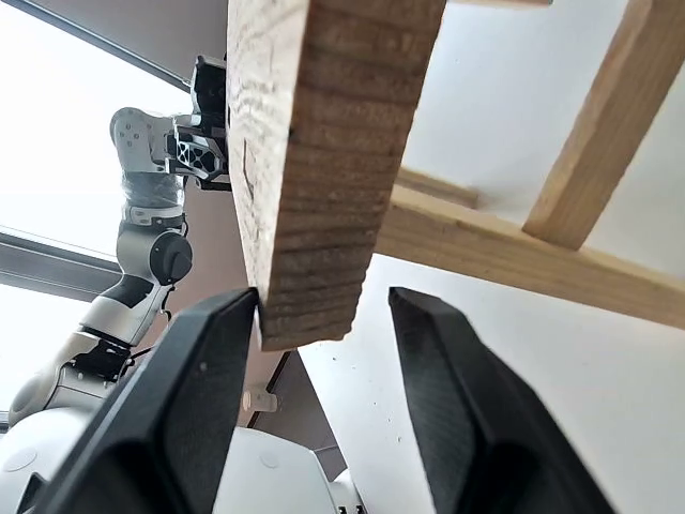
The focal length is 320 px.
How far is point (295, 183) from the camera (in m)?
0.075
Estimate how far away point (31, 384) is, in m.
0.336
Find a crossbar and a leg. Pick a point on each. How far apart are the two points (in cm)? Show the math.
Crossbar: pixel (515, 251), depth ≈ 11.4 cm
Leg: pixel (611, 117), depth ≈ 10.4 cm
Difference across the image ≈ 4.9 cm
Depth difference = 11.4 - 10.4 = 1.0 cm
Total distance = √(difference across the image² + depth difference²) = √(4.9² + 1.0²) = 5.0 cm
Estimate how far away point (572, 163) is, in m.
0.111
